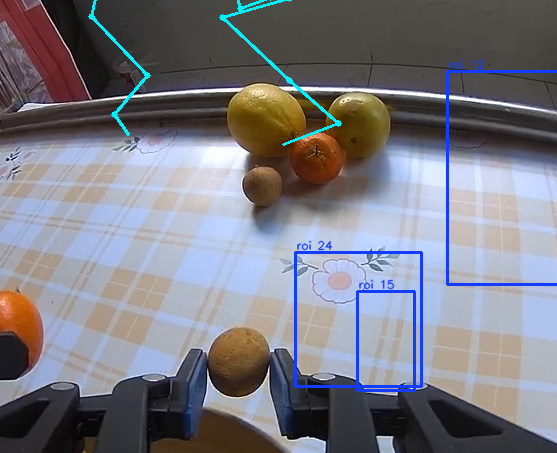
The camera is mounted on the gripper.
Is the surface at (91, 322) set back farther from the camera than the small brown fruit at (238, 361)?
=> yep
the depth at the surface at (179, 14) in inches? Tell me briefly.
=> 52.5 inches from the camera.
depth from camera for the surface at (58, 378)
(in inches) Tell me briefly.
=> Close to 8.8 inches.
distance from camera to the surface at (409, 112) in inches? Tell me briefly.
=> Around 11.9 inches.
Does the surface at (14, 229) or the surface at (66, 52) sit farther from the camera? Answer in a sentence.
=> The surface at (66, 52) is further away.
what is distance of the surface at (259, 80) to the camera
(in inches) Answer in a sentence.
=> It's about 53.8 inches away.
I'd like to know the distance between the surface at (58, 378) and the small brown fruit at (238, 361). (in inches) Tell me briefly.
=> roughly 6.6 inches
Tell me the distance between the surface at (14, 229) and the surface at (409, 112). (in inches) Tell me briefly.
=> About 14.0 inches.
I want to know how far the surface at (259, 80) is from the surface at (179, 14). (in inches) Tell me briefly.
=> 15.2 inches or so.
